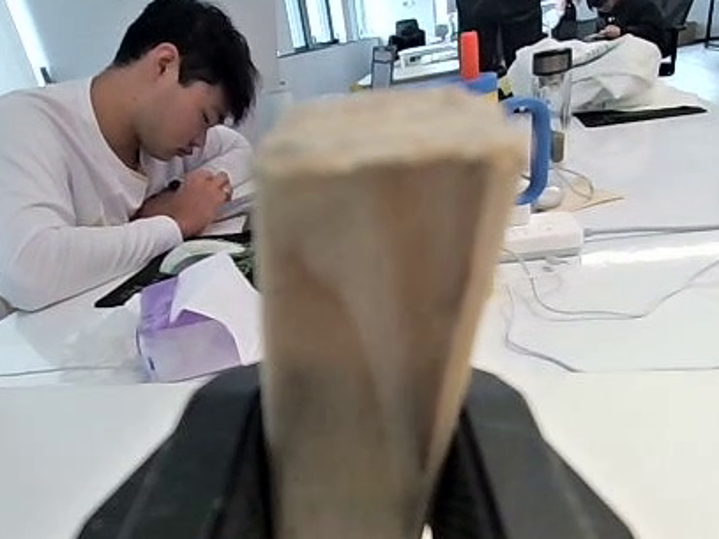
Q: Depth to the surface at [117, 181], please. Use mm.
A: Its depth is about 1004mm.
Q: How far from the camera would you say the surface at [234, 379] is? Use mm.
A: It's about 75mm away.
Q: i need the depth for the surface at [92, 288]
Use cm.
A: Roughly 78.7cm from the viewpoint.
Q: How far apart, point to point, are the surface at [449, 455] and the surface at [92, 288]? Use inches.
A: The distance is about 32.6in.
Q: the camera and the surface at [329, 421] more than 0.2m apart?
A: Nope.
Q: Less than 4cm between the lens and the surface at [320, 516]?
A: Nope.
